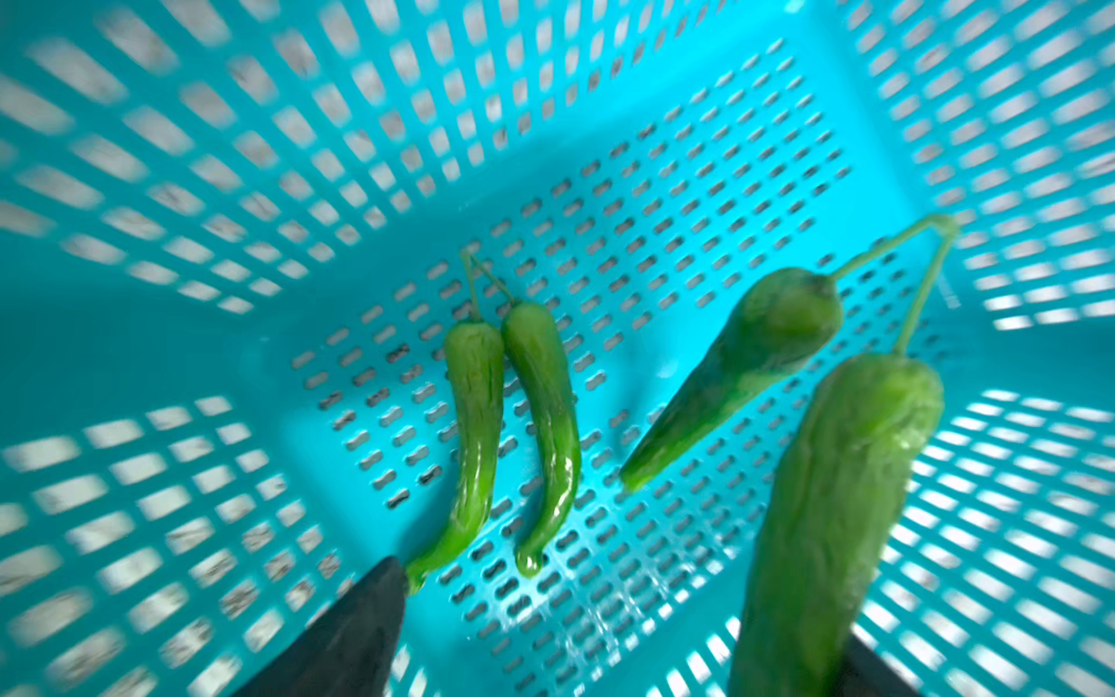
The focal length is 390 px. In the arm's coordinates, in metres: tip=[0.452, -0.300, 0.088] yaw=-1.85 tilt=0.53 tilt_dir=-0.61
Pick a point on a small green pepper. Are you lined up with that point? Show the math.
Small green pepper: pixel (536, 352)
Spot straight below the gripper: (539, 492)
Gap right in the image ≈ -0.001 m
Gap up in the image ≈ 0.052 m
Image right, in the arm's axes = (cos(yaw), sin(yaw)) = (cos(-1.85), sin(-1.85)) = (-0.276, -0.961)
Image up, in the arm's axes = (-sin(yaw), cos(yaw)) = (0.961, -0.276)
Move = gap right · image right + gap up · image up = -0.001 · (-0.276, -0.961) + 0.052 · (0.961, -0.276) = (0.050, -0.013) m
New position = tip + move = (0.452, -0.300) + (0.050, -0.013) = (0.502, -0.313) m
Distance to move = √(0.050² + (-0.013)²) = 0.052 m
Lined up (within 0.02 m)? 0.052 ≥ 0.02, so no
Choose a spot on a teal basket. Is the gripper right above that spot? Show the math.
Teal basket: pixel (261, 163)
Spot straight below the gripper: (539, 492)
Gap right in the image ≈ -0.078 m
Gap up in the image ≈ 0.098 m
Image right, in the arm's axes = (cos(yaw), sin(yaw)) = (cos(-1.85), sin(-1.85)) = (-0.276, -0.961)
Image up, in the arm's axes = (-sin(yaw), cos(yaw)) = (0.961, -0.276)
Move = gap right · image right + gap up · image up = -0.078 · (-0.276, -0.961) + 0.098 · (0.961, -0.276) = (0.116, 0.048) m
New position = tip + move = (0.452, -0.300) + (0.116, 0.048) = (0.568, -0.252) m
Distance to move = √(0.116² + 0.048²) = 0.126 m
Lined up (within 0.02 m)? 0.126 ≥ 0.02, so no
